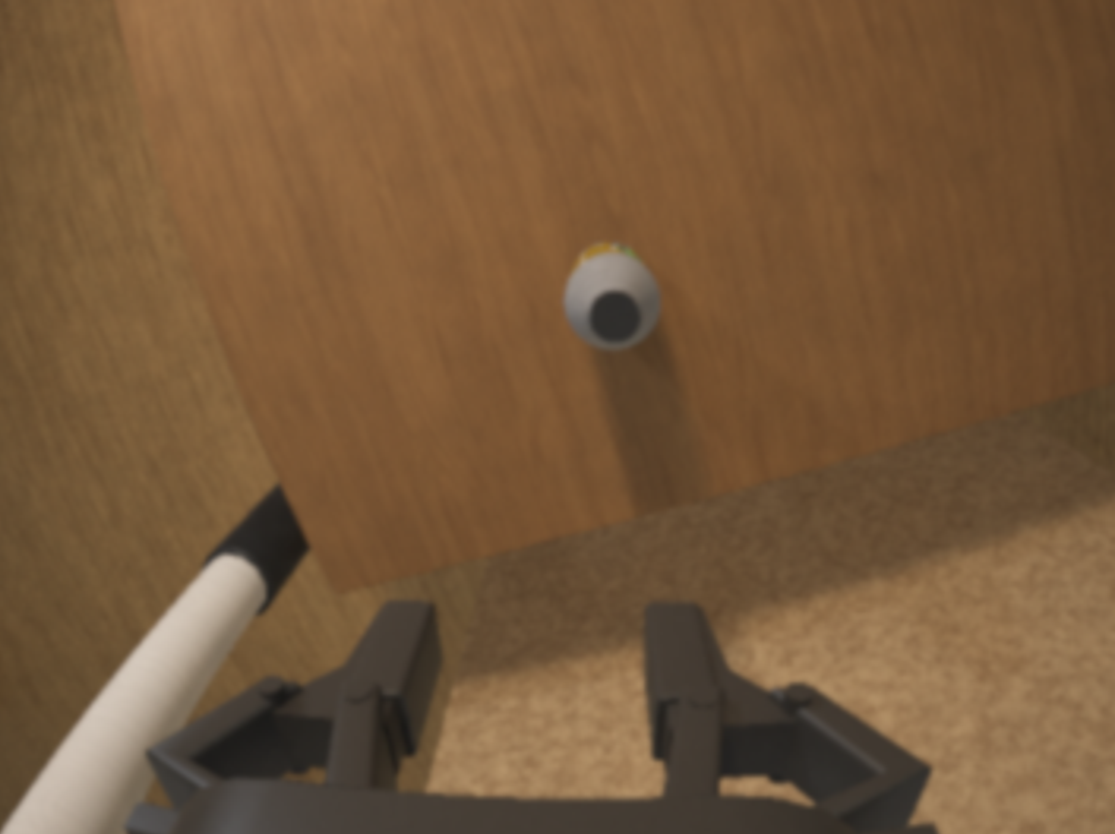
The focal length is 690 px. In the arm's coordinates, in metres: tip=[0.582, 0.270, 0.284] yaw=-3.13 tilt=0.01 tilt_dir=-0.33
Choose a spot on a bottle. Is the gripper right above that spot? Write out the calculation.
Bottle: at (611, 308)
Spot straight below the gripper: (580, 321)
Gap right in the picture ≈ 0.019 m
Gap up in the picture ≈ 0.016 m
Picture right, in the arm's axes = (cos(yaw), sin(yaw)) = (cos(-3.13), sin(-3.13)) = (-1.000, -0.012)
Picture up, in the arm's axes = (-sin(yaw), cos(yaw)) = (0.012, -1.000)
Move = gap right × picture right + gap up × picture up = 0.019 × (-1.000, -0.012) + 0.016 × (0.012, -1.000) = (-0.019, -0.016) m
Goal = tip + move = (0.582, 0.270) + (-0.019, -0.016) = (0.563, 0.254) m
Length of the move = √((-0.019)² + (-0.016)²) = 0.025 m
Lined up (within 0.02 m)? 0.025 ≥ 0.02, so no
